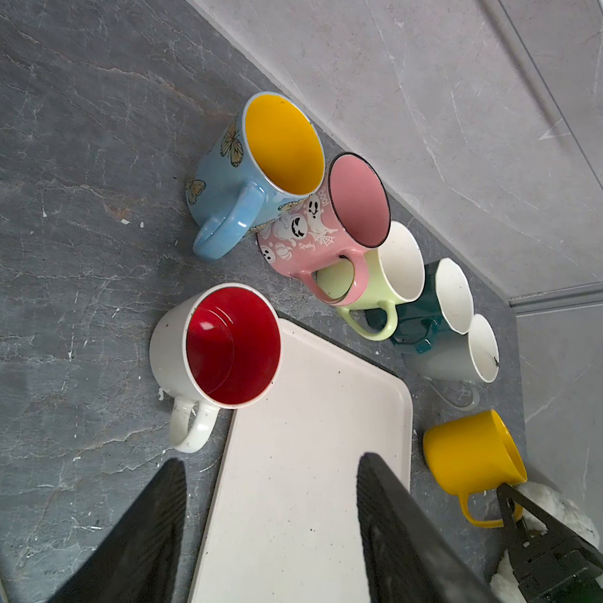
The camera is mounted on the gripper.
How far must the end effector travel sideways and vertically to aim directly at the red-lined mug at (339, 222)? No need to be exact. Right: 6 centimeters / up: 0 centimeters
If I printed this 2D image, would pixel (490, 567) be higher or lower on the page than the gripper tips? Lower
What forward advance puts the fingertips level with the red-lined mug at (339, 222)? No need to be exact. 22 centimeters
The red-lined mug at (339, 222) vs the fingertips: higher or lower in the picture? Higher
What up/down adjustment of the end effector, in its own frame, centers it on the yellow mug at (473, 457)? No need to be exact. Down: 27 centimeters
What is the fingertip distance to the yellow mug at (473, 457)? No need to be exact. 42 centimeters
